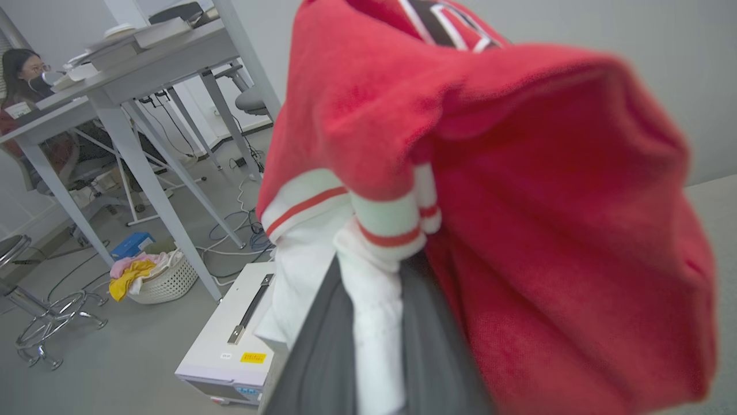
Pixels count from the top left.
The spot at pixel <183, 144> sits 2.49 m from the camera.
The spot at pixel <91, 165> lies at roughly 1.77 m from the camera.
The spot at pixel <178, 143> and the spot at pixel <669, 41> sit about 2.97 m from each other.
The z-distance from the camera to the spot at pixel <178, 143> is 2.45 m.
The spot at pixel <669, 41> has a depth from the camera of 0.42 m.
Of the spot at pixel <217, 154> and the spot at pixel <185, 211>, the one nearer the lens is the spot at pixel <185, 211>.
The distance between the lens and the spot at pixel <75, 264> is 1.69 m.
